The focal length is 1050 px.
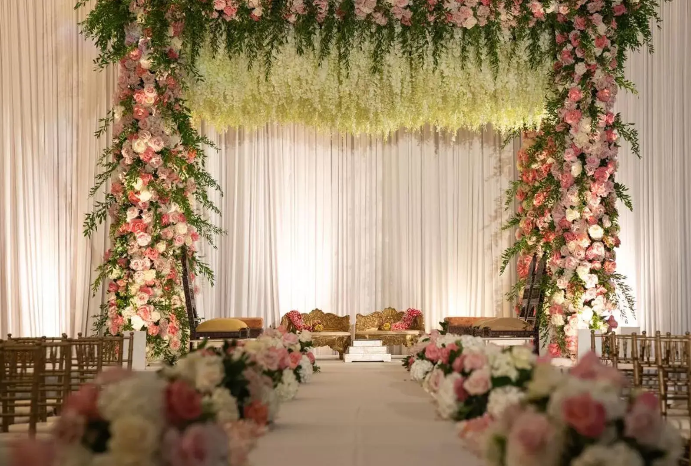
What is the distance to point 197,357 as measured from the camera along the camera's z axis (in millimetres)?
3507

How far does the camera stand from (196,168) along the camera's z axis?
10.2 meters

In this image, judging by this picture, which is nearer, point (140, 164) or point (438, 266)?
point (140, 164)

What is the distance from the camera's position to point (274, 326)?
1283cm

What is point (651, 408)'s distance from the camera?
2.85 metres

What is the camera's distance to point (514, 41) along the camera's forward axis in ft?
32.9

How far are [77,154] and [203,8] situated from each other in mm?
3857

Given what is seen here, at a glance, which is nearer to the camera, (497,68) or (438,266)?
(497,68)

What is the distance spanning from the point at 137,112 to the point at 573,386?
24.7 feet

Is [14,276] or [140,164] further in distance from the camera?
[14,276]

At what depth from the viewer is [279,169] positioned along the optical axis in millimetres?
13523

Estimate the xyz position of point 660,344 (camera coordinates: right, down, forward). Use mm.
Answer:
(2041, 720, 6775)

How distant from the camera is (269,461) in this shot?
3.55 metres

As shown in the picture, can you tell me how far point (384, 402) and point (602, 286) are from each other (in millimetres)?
4810

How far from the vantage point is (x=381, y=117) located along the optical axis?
11.4 meters

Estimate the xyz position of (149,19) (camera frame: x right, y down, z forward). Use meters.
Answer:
(-1.81, -1.97, 9.77)

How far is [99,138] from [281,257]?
2.68m

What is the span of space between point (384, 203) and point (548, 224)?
11.6ft

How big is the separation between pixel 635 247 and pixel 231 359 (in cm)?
961

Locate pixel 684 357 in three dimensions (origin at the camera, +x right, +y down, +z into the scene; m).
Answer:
(2.31, 0.85, 7.11)

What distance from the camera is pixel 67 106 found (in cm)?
1284
